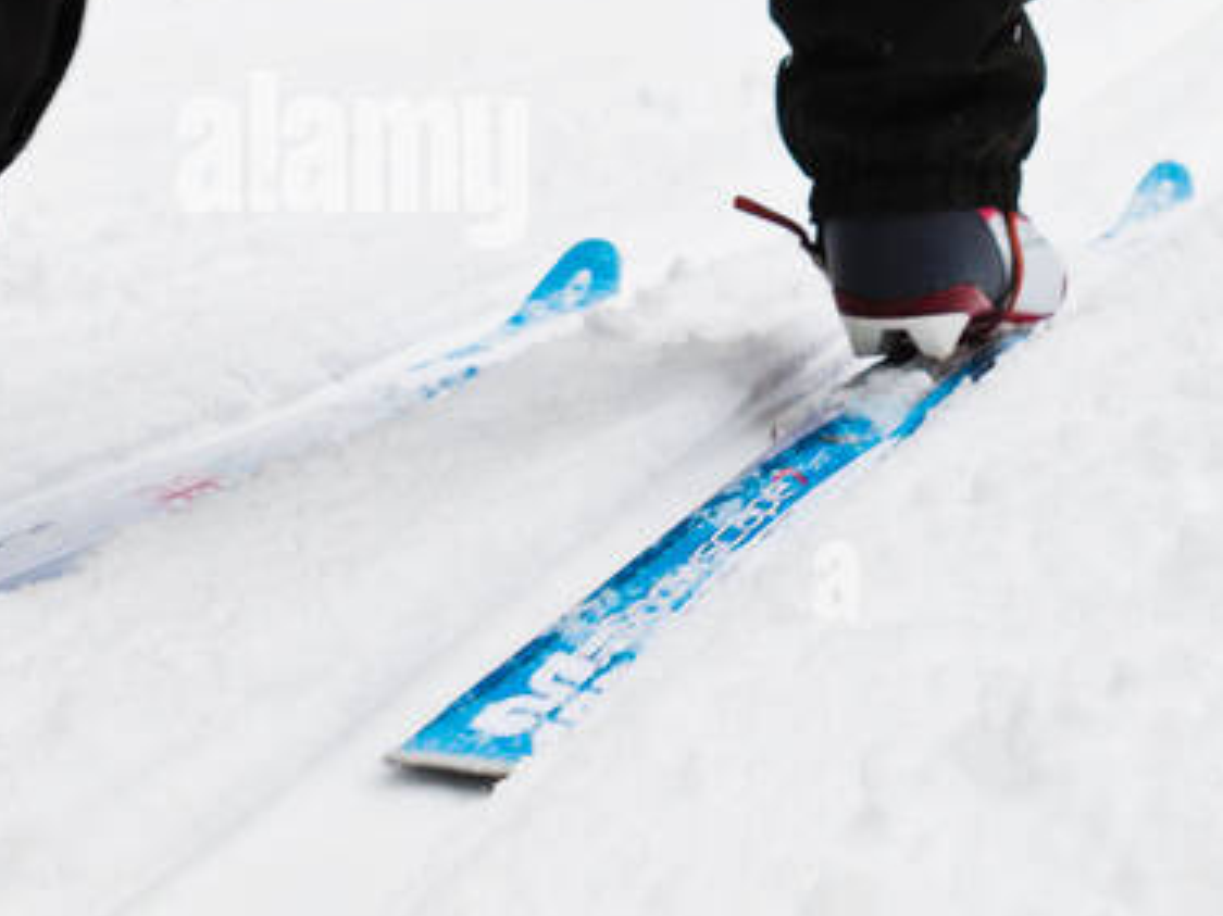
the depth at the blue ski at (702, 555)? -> Somewhere near 140 cm.
